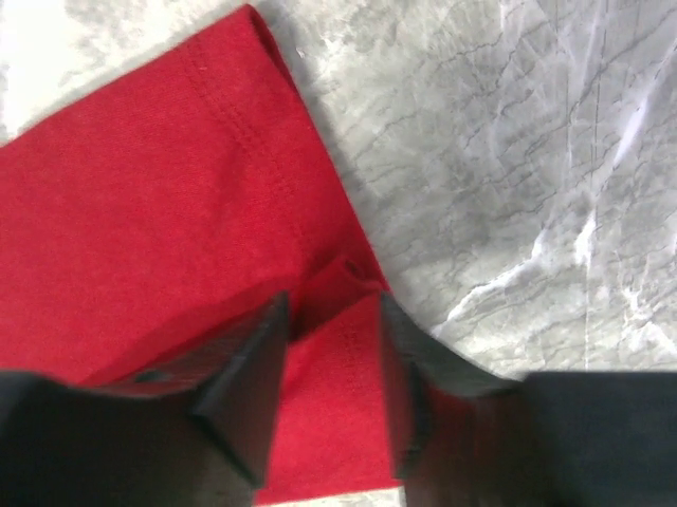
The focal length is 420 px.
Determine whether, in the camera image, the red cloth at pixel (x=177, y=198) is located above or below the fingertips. above
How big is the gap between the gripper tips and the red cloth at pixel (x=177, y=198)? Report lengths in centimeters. 6.8 cm
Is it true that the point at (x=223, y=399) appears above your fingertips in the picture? no
